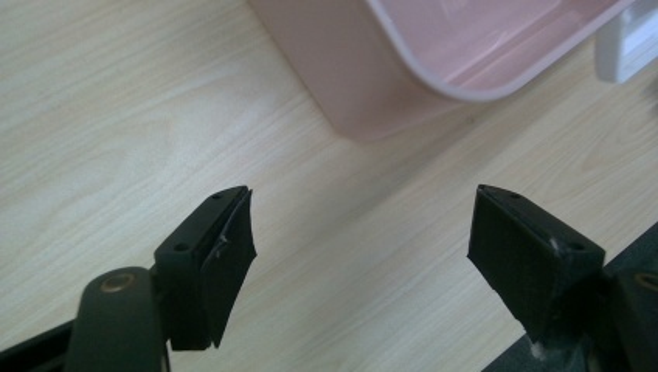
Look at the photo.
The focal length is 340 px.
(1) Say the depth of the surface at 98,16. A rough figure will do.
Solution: ~19 centimetres
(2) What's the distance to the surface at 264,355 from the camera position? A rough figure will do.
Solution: ~21 centimetres
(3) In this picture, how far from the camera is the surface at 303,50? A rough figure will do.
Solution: ~17 centimetres
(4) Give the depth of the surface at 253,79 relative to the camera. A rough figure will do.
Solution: ~21 centimetres
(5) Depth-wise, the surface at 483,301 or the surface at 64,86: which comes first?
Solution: the surface at 64,86
